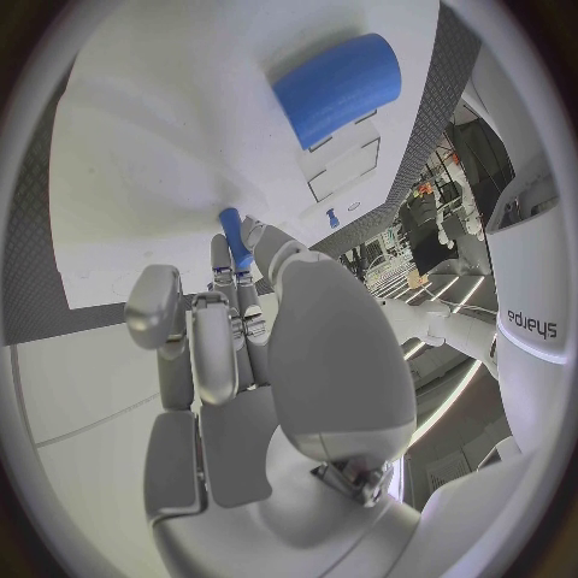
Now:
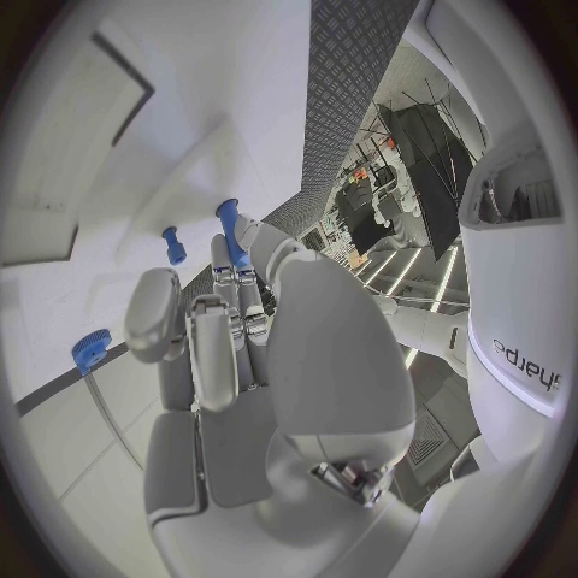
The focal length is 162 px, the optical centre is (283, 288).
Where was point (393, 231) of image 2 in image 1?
[456, 254]
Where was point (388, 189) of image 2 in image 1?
[453, 207]
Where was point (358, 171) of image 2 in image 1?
[423, 185]
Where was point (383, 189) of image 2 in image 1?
[448, 207]
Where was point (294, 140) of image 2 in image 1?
[390, 174]
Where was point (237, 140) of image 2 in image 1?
[371, 174]
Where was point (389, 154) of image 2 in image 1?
[454, 170]
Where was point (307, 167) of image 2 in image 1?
[391, 188]
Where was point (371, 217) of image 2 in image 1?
[434, 235]
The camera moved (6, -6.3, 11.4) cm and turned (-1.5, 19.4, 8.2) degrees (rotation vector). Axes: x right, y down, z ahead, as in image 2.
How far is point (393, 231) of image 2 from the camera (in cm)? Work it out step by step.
In image 1: (456, 254)
Lens distortion: too large to triangulate
Depth ≈ 302.5 cm
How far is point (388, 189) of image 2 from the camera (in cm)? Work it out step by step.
In image 1: (453, 207)
Lens distortion: too large to triangulate
Depth ≈ 184.7 cm
